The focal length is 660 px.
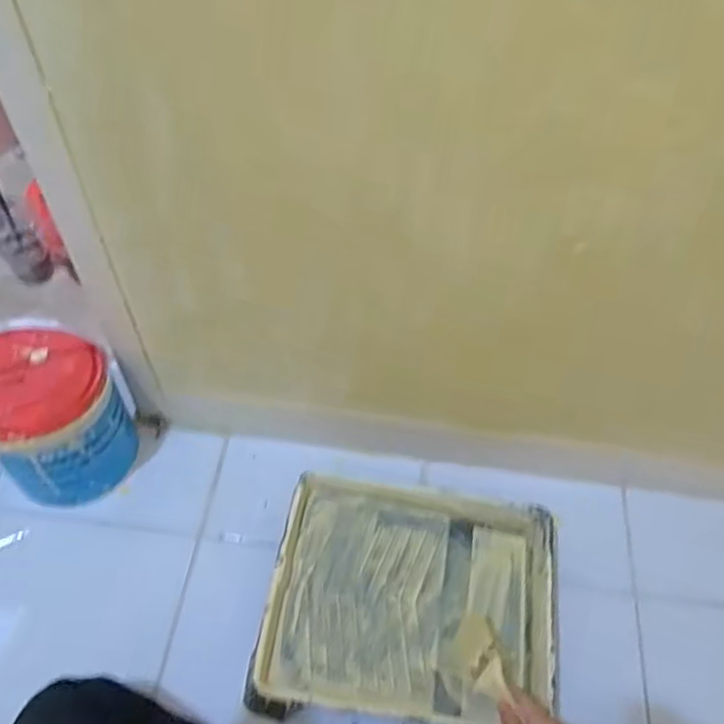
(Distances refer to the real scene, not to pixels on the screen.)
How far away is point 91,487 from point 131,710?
301 millimetres

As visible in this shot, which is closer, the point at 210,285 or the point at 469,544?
the point at 210,285

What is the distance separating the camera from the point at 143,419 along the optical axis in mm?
965

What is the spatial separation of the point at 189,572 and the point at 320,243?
18.86 inches

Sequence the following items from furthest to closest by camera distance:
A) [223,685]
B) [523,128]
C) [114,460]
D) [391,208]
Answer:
1. [114,460]
2. [223,685]
3. [391,208]
4. [523,128]

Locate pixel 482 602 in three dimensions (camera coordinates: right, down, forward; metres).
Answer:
(0.156, 0.311, 0.831)

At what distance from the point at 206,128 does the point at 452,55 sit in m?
0.23

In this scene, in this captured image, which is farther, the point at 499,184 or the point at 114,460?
the point at 114,460

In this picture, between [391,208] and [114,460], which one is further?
[114,460]

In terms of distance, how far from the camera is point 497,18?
46.6 cm

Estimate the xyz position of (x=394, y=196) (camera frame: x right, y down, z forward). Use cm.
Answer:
(3.0, -14.8, 59.5)

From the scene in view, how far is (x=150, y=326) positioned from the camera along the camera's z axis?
81.1 centimetres

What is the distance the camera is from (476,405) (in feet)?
2.44

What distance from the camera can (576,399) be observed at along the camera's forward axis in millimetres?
703

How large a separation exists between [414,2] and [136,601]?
0.74m

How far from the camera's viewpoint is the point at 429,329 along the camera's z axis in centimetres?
71.2

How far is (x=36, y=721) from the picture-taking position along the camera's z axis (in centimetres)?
65.8

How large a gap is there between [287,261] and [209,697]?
0.53 metres

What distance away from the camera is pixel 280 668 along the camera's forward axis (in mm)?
750

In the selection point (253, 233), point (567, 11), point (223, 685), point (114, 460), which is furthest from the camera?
point (114, 460)

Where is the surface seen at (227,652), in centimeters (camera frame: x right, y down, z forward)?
(-17.1, 37.0, 82.7)

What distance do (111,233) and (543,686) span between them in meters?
0.69

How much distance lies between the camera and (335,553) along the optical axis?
833 millimetres
